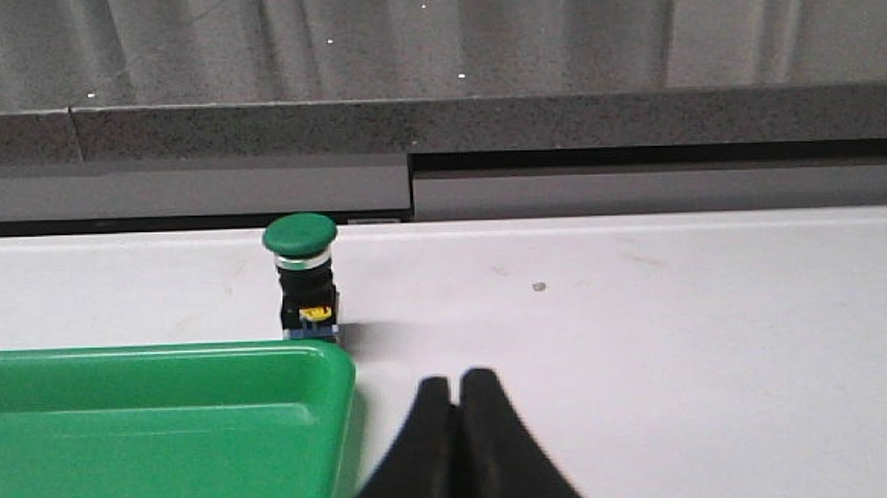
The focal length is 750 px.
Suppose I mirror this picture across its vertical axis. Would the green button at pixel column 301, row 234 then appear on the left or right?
right
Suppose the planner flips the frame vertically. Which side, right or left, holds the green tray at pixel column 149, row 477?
left
